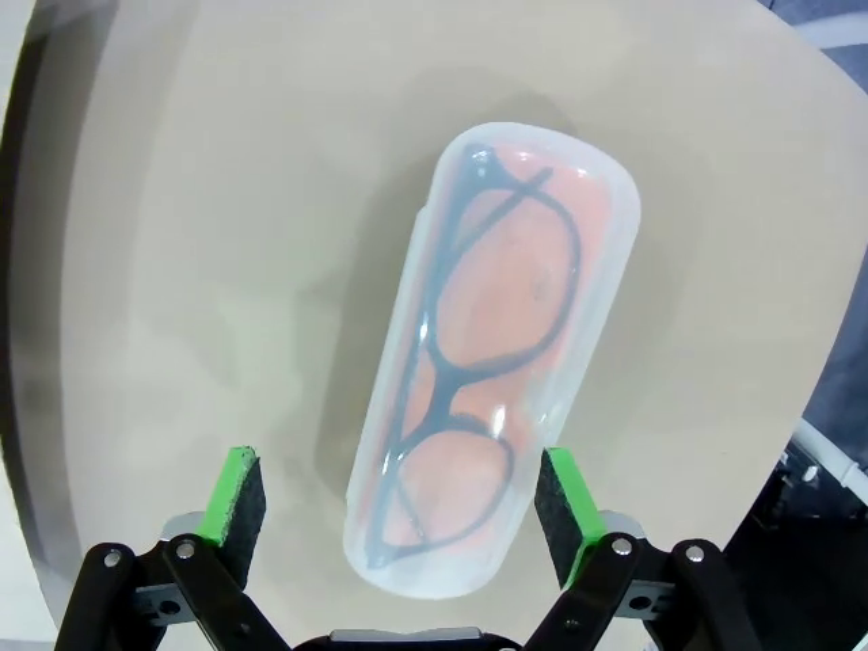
### Give me the range from the camera to the pink case at column 497, row 354.
Options: 65.5 cm | 16.0 cm | 7.9 cm | 32.4 cm
16.0 cm

### How wide should I open the fingers to get around the pink case at column 497, row 354?
Options: 12.7 cm | 7.0 cm
7.0 cm

